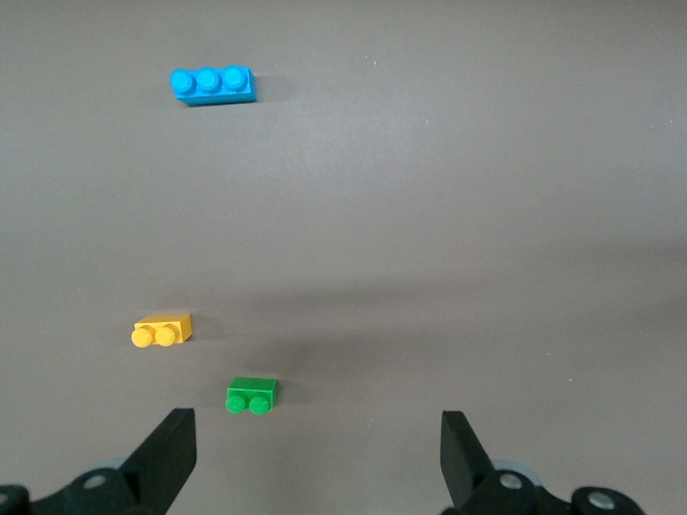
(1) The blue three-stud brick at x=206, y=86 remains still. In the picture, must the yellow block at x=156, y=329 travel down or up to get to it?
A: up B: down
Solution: A: up
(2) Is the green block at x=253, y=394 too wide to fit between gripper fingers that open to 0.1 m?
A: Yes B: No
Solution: B: No
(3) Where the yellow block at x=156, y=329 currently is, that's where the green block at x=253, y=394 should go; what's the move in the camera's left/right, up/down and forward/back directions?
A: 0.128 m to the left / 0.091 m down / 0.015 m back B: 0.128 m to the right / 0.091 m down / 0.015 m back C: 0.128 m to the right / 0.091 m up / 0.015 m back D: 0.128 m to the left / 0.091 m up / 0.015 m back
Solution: D: 0.128 m to the left / 0.091 m up / 0.015 m back
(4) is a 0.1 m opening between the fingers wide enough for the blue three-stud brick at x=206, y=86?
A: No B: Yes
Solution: B: Yes
